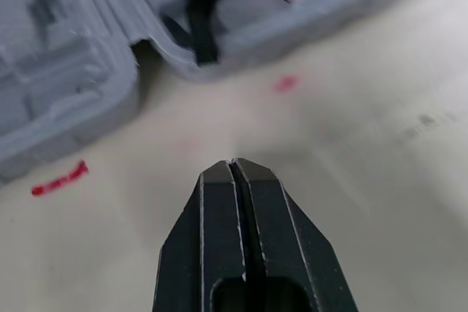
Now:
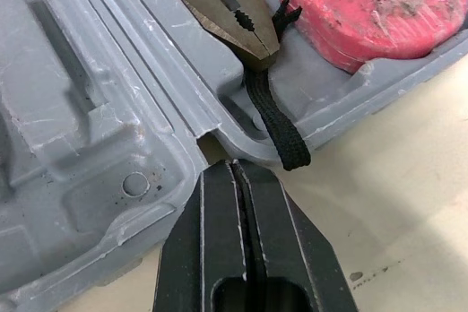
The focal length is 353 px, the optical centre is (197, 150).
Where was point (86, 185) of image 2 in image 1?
[44, 86]
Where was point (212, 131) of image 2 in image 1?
[147, 40]
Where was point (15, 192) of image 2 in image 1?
out of view
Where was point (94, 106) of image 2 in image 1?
[54, 20]
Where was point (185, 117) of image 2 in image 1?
[124, 27]
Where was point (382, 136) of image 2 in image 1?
[315, 61]
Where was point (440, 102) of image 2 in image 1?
[379, 34]
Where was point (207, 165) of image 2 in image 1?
[136, 65]
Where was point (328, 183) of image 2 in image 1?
[257, 97]
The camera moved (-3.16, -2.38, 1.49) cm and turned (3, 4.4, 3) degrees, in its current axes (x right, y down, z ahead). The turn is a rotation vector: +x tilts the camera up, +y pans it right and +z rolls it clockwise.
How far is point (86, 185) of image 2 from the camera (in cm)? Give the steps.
In image 1: (44, 86)
Lens distortion: small
Without the rotation = (44, 86) rotated by (-3, -4.4, -3) degrees = (9, 112)
Parallax in x = 9 - 86 = -77 px
Pixels from centre = 9 - 197 = -188 px
Depth = (focal length * move right - pixels from centre * move ahead) / parallax = (353 * (-3.16) - (-188) * 1.49) / (-77) = (-1115.48 - (-280.12)) / (-77) = -835.36 / (-77) = 10.8 cm
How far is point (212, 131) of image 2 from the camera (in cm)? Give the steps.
In image 1: (147, 40)
Lens distortion: small
Without the rotation = (147, 40) rotated by (-3, -4.4, -3) degrees = (115, 62)
Parallax in x = 115 - 212 = -97 px
Pixels from centre = 115 - 197 = -82 px
Depth = (focal length * move right - pixels from centre * move ahead) / parallax = (353 * (-3.16) - (-82) * 1.49) / (-97) = (-1115.48 - (-122.18)) / (-97) = -993.3 / (-97) = 10.2 cm
